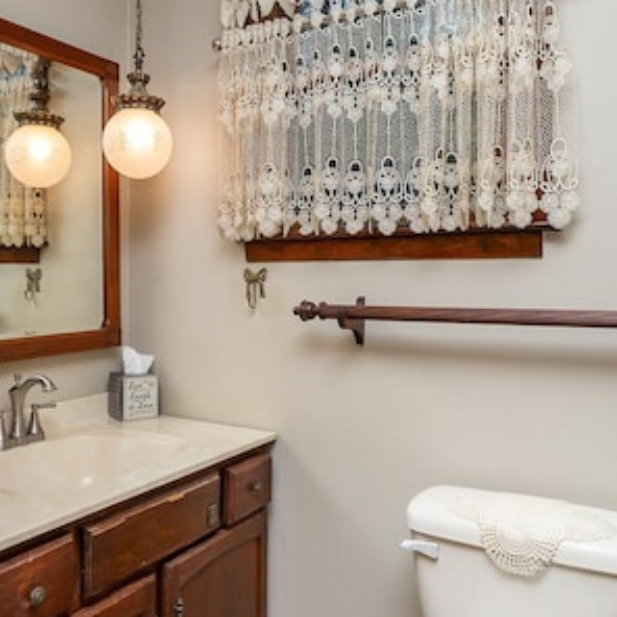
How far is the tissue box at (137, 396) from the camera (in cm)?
202.1
